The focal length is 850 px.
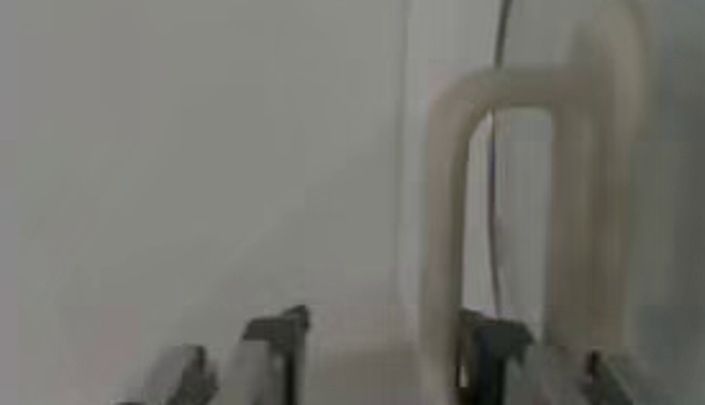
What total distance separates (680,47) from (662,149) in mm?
42

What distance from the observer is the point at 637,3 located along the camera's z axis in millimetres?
246

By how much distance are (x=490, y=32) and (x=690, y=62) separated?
0.15 m

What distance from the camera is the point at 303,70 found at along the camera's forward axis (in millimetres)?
511

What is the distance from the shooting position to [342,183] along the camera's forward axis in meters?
0.55

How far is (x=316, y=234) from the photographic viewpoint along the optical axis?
559 millimetres

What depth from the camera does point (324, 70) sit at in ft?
1.68

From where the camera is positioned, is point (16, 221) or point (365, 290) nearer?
point (16, 221)

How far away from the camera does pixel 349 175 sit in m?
0.54

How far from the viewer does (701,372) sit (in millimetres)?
242

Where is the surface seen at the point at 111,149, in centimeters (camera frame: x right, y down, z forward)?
(-14.7, -3.3, 51.5)

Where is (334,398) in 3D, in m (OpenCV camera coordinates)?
(-0.013, 0.137, 0.614)

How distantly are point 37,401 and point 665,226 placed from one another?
46.5 cm

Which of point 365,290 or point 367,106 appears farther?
point 365,290

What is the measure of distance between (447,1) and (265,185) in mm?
186

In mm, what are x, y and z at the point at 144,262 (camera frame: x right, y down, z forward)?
(-134, 38, 549)

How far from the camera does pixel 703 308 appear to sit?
9.07 inches

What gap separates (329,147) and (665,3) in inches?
12.91

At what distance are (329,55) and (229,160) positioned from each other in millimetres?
91

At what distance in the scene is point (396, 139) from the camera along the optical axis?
0.54m
